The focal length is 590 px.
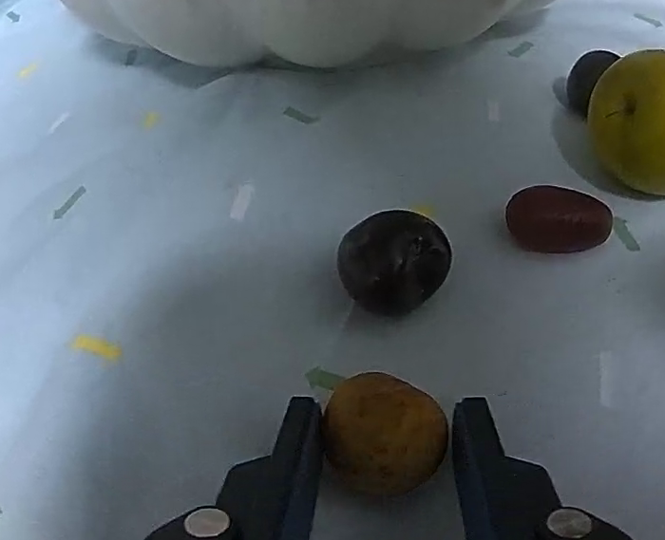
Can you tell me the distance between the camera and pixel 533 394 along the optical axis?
0.430 feet

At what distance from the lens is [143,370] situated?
0.470 feet

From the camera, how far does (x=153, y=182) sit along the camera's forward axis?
0.190 m

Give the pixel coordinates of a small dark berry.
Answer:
(586, 79)

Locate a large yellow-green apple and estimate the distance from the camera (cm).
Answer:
(660,121), 14.6 cm

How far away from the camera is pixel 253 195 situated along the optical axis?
0.598 feet

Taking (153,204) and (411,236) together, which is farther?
(153,204)

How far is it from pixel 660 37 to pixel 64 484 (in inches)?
11.89

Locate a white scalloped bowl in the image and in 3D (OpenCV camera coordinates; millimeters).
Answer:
[337, 20], at (1, -80, 176)

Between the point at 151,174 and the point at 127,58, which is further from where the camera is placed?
the point at 127,58

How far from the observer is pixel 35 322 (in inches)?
6.11

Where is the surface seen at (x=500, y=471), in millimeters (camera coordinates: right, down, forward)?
(28, 34, 92)

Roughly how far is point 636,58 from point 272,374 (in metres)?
0.143

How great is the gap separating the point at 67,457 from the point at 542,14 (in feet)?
0.884

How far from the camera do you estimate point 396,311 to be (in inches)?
5.63

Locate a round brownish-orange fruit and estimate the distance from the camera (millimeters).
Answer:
(385, 444), 109 millimeters

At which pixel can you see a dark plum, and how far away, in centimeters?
[394,259], 13.9 centimeters

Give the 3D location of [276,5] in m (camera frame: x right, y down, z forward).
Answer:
(-0.018, -0.082, 0.168)

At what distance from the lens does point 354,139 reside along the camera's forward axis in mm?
197

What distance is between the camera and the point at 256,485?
0.092 m

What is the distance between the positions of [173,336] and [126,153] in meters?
0.087

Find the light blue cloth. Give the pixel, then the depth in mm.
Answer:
[166,229], 175 mm

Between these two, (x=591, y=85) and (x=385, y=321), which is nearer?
(x=385, y=321)
